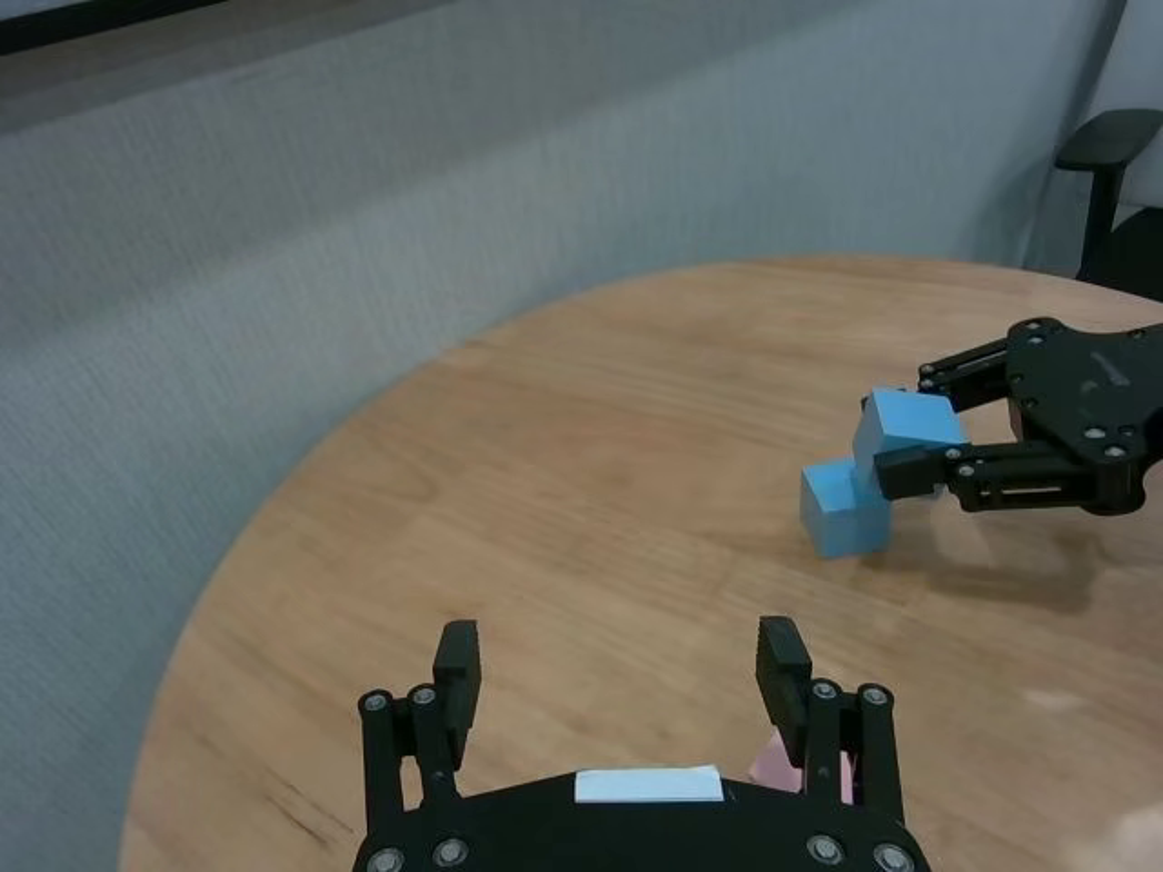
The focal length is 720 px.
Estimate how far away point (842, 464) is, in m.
0.320
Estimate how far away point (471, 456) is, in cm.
42.2
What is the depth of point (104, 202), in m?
0.355
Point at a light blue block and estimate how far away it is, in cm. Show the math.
Location: (845, 518)
Edge pixels: (835, 462), (854, 553)
Size in pixels = sqrt((854 - 835)**2 + (553 - 462)**2) = 93 px
True size ~ 4.1 cm
Depth = focal length * true size / size in pixels = 720 * 4.1 / 93 = 31.7 cm
